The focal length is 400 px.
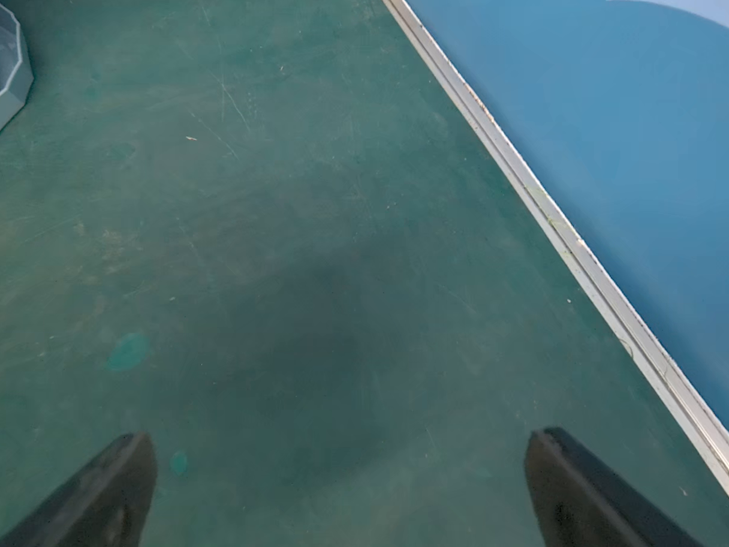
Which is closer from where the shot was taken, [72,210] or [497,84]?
[72,210]

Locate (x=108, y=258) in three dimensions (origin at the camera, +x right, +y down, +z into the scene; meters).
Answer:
(-0.142, -0.008, 0.211)

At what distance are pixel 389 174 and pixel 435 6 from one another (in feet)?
0.706

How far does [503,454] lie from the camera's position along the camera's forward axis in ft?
0.696

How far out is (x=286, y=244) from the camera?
0.234 m

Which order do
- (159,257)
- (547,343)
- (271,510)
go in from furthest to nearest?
(547,343) > (159,257) > (271,510)

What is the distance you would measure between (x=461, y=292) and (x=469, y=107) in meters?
0.193

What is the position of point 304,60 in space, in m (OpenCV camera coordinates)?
(-0.046, -0.152, 0.294)

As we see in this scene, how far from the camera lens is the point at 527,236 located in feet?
0.874

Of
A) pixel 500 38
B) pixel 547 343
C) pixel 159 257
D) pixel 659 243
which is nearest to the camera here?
pixel 159 257

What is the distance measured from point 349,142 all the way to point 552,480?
0.734ft

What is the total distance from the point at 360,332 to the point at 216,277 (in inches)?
3.31

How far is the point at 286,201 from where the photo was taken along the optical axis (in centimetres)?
24.5

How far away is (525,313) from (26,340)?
0.266m

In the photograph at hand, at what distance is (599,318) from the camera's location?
25.2 centimetres

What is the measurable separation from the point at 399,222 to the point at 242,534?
0.172 meters

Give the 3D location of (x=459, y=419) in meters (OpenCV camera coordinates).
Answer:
(0.047, 0.067, 0.215)

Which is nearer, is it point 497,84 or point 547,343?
point 547,343

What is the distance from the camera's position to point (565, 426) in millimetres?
224

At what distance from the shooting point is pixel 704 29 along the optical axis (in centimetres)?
21.8

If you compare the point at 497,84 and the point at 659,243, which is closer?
the point at 659,243

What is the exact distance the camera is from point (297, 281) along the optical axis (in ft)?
0.744

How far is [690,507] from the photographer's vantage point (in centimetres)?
21.9
